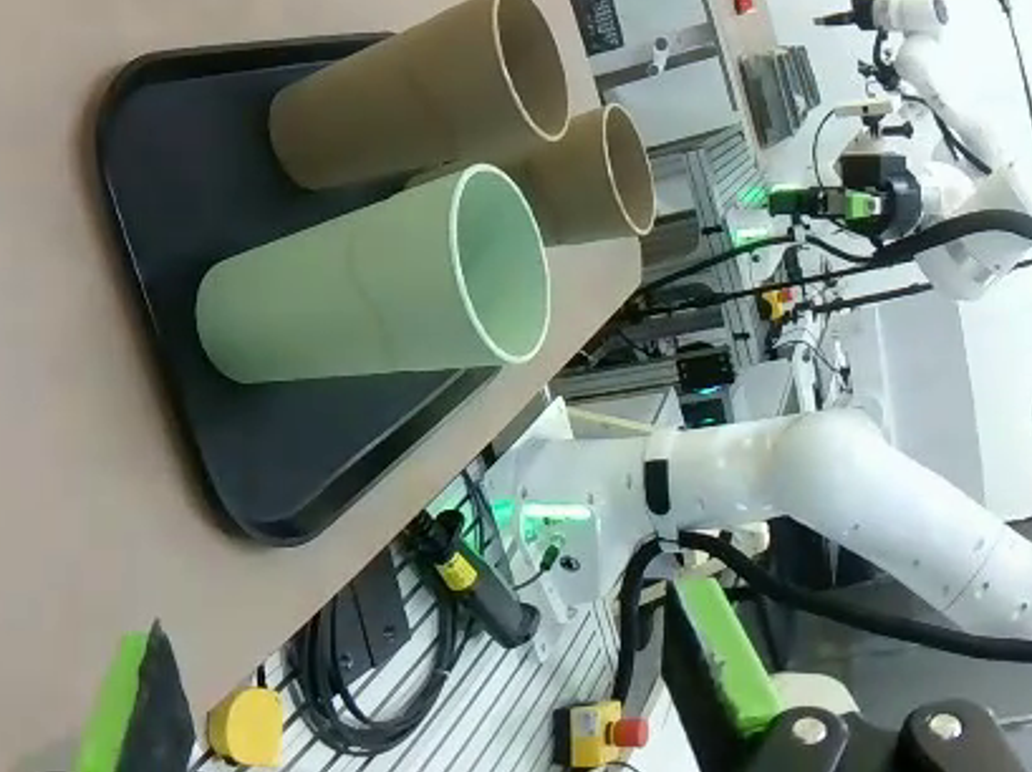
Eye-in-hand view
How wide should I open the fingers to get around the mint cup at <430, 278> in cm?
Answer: ~7.1 centimeters
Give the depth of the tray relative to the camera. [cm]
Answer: ~46.1 centimeters
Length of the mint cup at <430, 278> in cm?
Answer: ~16.8 centimeters
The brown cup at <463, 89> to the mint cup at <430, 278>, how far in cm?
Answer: ~12.8 centimeters
